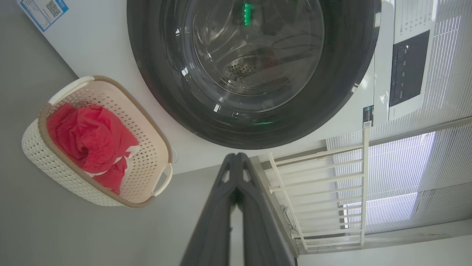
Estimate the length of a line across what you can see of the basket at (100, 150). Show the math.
Actual size ≈ 24.0 cm
Endpoints: (66, 188), (141, 107)
Apparent size = √((141 − 66)² + (188 − 107)²) = 110 px
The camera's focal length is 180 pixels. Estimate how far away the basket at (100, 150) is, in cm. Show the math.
Distance = focal length × actual size / apparent size = 180 × 24.0 / 110 = 39.3 cm
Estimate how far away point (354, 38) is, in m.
0.319
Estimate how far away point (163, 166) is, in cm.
49.5
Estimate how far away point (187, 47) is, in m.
0.411
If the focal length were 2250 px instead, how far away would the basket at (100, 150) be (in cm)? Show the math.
Distance = focal length × actual size / apparent size = 2250 × 24.0 / 110 = 490.9 cm
